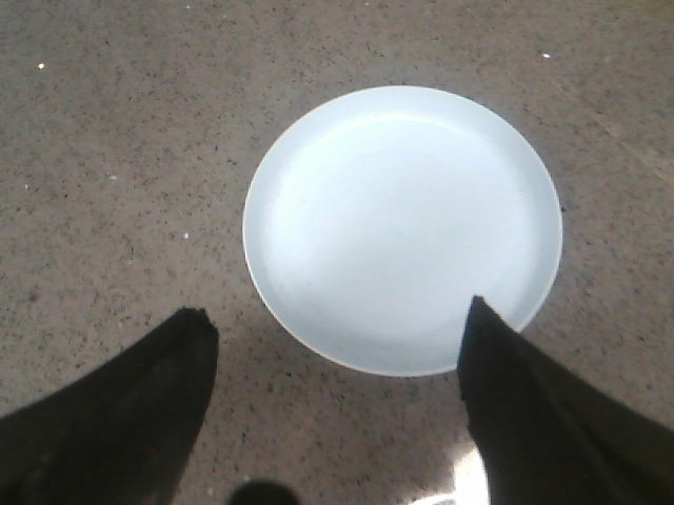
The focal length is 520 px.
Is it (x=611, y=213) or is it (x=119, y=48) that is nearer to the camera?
(x=611, y=213)

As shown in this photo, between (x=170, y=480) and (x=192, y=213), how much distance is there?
0.249 meters

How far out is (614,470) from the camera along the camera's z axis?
6.7 cm

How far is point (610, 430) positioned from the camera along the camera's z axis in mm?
71

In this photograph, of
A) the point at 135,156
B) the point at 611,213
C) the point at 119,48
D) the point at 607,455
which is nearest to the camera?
the point at 607,455

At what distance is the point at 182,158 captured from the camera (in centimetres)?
34.5

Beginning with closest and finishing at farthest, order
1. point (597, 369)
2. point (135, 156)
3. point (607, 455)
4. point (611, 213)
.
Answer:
point (607, 455) → point (597, 369) → point (611, 213) → point (135, 156)

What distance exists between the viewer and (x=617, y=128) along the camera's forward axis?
12.94 inches

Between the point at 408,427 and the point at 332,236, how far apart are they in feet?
0.380

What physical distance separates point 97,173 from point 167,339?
0.941ft

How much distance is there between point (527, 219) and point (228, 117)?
206 mm

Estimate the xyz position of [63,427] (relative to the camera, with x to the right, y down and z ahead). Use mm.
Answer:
(-36, 26, 69)

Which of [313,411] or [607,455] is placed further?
[313,411]

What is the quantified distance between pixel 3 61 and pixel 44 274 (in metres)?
0.179

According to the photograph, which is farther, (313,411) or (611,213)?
(611,213)

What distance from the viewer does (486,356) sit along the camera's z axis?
104 millimetres

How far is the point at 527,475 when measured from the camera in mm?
86

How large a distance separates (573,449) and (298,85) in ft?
1.048

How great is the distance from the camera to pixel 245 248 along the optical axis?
0.974ft

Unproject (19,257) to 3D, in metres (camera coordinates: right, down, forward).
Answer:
(-0.200, 0.018, 0.328)

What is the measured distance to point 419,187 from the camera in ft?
1.055

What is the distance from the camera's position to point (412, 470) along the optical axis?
0.878 feet

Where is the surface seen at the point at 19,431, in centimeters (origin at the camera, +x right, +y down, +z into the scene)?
(-4.1, 2.6, 6.8)
